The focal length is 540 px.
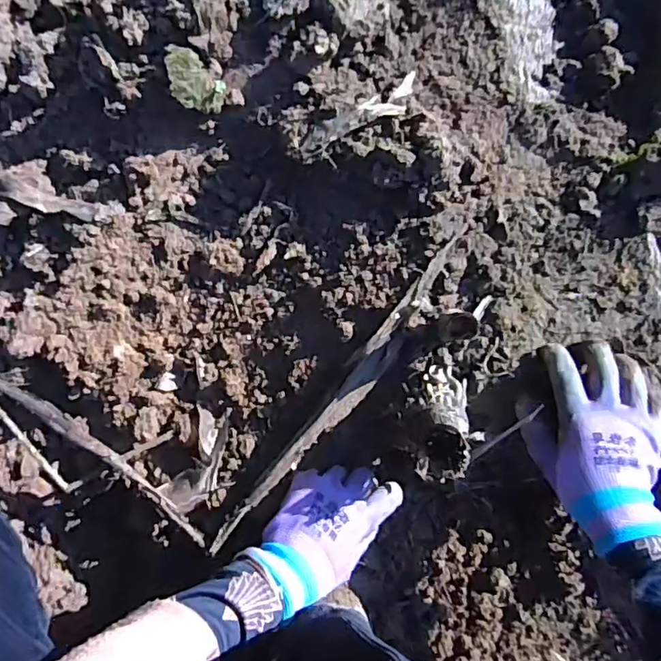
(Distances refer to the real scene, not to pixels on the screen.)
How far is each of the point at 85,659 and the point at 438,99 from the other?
0.523m

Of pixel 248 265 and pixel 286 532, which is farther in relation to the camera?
pixel 248 265

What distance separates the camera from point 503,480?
1.780ft

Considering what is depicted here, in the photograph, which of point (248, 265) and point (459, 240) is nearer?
point (459, 240)

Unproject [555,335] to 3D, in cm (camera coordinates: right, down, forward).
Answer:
(21.1, 0.5, 50.9)

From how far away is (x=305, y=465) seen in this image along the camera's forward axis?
0.531m

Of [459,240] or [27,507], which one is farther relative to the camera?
[27,507]

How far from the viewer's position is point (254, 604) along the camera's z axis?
15.60 inches

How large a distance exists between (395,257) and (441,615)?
35.4 centimetres

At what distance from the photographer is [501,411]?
49.4cm

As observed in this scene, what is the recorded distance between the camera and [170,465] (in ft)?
1.753

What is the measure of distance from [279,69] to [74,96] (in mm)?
213

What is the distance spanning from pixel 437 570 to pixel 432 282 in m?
0.293

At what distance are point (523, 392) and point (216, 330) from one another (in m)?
0.298

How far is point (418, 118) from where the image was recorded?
0.505 m

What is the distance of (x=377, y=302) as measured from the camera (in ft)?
1.599

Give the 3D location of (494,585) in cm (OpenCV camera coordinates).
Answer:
(16.0, 24.8, 52.8)

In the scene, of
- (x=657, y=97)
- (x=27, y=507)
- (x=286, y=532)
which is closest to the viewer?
(x=286, y=532)

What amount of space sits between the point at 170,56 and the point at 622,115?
430 mm

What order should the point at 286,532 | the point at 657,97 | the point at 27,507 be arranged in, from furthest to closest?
the point at 27,507
the point at 657,97
the point at 286,532

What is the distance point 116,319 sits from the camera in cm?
53.6

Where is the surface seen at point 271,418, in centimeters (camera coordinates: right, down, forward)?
(-5.6, 8.4, 51.6)

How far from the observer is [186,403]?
550 mm
